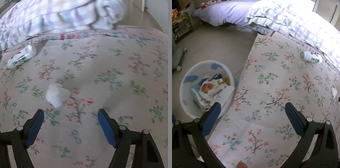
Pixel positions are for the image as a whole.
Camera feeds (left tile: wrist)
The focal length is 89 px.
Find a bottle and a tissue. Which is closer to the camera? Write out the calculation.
Bottle: pixel (22, 56), depth ≈ 20.7 cm
Tissue: pixel (56, 96), depth ≈ 13.9 cm
Comparison: 13.9 < 20.7
Closer to the camera: tissue
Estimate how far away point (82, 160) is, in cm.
10.5
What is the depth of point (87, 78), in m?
0.157
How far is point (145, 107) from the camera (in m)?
0.107
